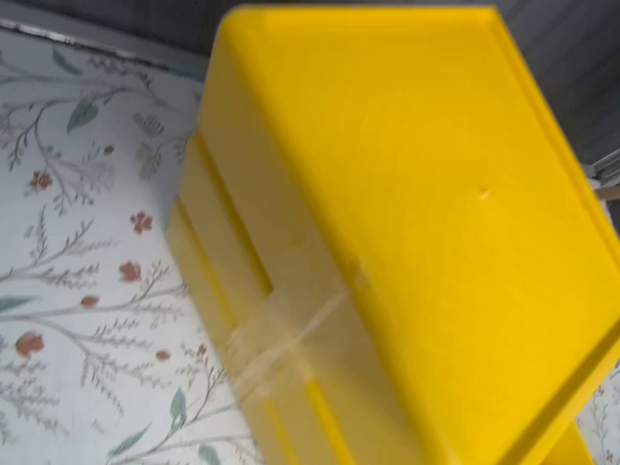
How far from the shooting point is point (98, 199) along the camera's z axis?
34.9 cm

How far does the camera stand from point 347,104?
0.175m

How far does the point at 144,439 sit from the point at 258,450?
0.081m

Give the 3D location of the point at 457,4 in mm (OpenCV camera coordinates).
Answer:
(151, -213, 417)

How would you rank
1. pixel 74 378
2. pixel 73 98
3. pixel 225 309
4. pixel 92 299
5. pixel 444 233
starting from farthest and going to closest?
pixel 73 98 > pixel 92 299 > pixel 74 378 > pixel 225 309 > pixel 444 233

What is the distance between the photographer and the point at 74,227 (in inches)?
13.17

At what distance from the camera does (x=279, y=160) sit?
16.2cm

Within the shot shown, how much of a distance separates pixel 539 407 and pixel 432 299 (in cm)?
6.5

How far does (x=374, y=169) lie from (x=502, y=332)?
0.083 m

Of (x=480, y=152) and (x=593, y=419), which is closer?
(x=480, y=152)

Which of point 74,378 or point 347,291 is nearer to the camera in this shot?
point 347,291

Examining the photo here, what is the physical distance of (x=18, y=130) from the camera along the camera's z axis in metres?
0.346

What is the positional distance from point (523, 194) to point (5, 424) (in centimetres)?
33.1

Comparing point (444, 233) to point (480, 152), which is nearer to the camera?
point (444, 233)

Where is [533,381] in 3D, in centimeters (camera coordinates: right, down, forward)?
(9.5, 5.9, 16.1)

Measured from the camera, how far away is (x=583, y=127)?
612 millimetres

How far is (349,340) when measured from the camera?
157mm

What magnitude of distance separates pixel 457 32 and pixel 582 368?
0.178 m

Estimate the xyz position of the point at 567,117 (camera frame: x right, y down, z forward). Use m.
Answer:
(0.388, -0.161, 0.588)

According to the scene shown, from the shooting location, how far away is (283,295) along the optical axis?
0.634ft

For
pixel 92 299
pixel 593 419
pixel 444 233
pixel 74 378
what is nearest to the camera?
pixel 444 233

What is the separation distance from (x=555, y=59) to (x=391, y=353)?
0.498m

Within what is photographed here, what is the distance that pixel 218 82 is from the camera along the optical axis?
185 millimetres
